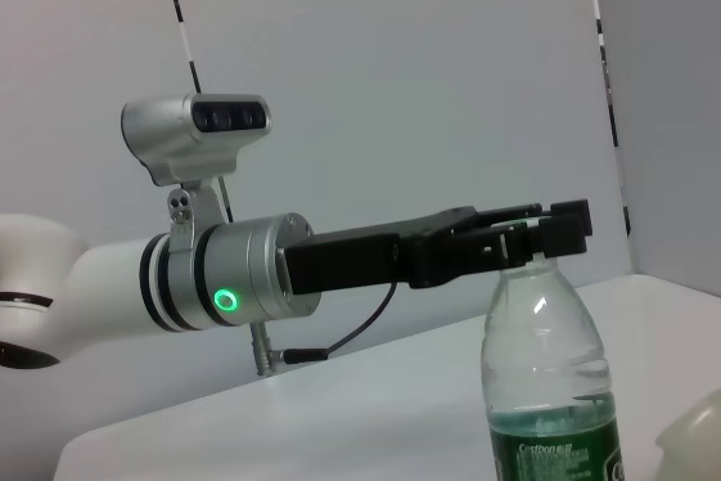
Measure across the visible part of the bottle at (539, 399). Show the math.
Physical size ≈ 5.4 cm
Endpoints: (487, 407), (609, 390)
Size in the image = sqrt((609 - 487)^2 + (407 - 390)^2) = 123 px
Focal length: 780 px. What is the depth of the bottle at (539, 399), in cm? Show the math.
Distance = focal length * physical size / size in the image = 780 * 5.4 / 123 = 34.2 cm
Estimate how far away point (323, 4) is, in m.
0.727
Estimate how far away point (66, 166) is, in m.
0.701
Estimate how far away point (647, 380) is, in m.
0.580
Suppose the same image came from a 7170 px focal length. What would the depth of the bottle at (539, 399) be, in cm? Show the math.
Distance = focal length * physical size / size in the image = 7170 * 5.4 / 123 = 314.8 cm
